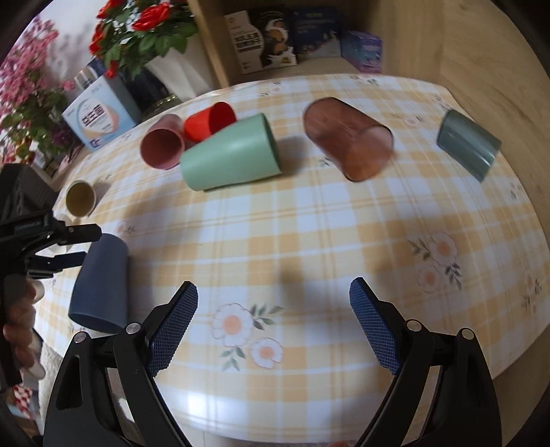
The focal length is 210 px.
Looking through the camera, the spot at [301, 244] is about 0.194 meters away.
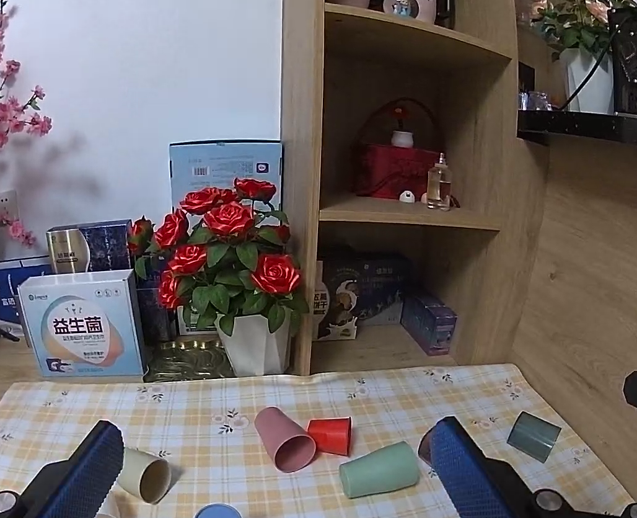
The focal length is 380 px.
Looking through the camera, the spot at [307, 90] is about 0.640 meters away.
